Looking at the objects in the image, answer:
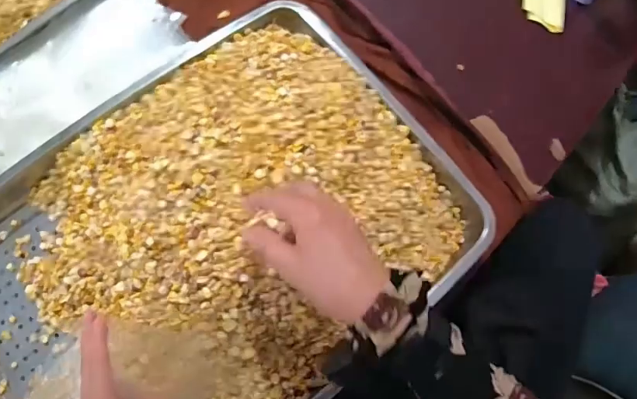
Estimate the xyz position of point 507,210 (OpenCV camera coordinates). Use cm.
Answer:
(24.1, 1.7, 57.7)

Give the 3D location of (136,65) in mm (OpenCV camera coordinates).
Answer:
(-220, -162, 535)

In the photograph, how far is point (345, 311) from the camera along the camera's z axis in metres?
0.312

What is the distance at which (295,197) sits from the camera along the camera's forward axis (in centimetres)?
35.4

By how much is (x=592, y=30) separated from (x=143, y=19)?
2.654 feet

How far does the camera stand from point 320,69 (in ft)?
1.748

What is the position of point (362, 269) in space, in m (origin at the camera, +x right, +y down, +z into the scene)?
(0.030, 0.048, 0.325)

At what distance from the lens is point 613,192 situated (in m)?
1.023

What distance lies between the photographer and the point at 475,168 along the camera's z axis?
0.586 meters

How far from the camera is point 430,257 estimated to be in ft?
1.658

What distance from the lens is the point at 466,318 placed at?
1.669 ft

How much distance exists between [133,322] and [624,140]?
1.245m

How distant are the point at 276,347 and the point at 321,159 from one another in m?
0.192

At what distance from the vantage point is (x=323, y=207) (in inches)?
13.69

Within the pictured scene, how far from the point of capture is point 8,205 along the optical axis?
461 mm
